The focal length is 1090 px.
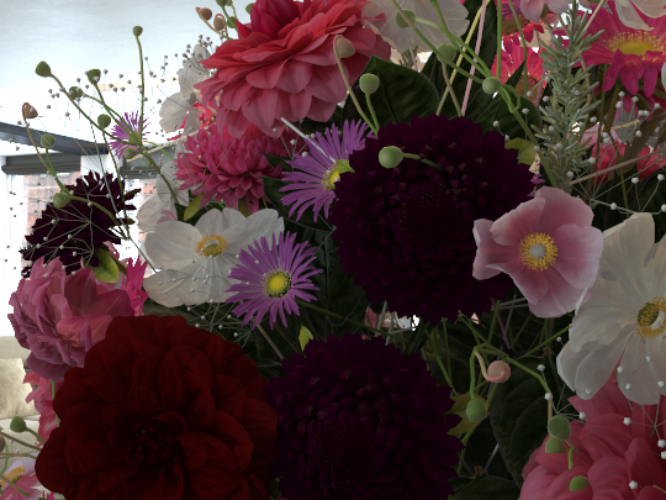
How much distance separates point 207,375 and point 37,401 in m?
0.27

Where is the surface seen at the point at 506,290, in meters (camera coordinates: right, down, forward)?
(0.06, 0.01, 0.40)

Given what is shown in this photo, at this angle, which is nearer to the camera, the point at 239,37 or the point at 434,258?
the point at 434,258

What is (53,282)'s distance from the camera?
18.2 inches

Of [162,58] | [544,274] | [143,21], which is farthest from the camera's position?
[162,58]

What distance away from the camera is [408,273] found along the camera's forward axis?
1.31 ft

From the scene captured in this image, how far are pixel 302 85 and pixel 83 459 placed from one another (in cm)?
18

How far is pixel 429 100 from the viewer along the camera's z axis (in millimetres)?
499

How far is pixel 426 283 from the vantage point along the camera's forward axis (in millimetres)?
391

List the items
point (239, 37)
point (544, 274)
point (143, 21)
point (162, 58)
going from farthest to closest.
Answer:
1. point (162, 58)
2. point (143, 21)
3. point (239, 37)
4. point (544, 274)

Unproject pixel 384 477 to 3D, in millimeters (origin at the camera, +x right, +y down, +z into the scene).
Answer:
(17, 78, 389)

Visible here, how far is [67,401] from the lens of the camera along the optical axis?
415 mm

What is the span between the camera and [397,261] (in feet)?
1.28

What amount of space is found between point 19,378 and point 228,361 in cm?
777

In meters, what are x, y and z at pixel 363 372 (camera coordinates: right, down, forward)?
(0.01, 0.04, 0.39)

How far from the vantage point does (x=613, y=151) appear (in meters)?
0.67

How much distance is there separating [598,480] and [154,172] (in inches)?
489

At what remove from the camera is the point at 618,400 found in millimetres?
403

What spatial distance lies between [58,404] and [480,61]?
0.21m

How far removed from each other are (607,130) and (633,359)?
0.22m

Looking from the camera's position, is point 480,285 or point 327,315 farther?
point 327,315

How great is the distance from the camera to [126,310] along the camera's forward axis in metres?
0.51

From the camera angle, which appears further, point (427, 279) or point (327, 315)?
point (327, 315)
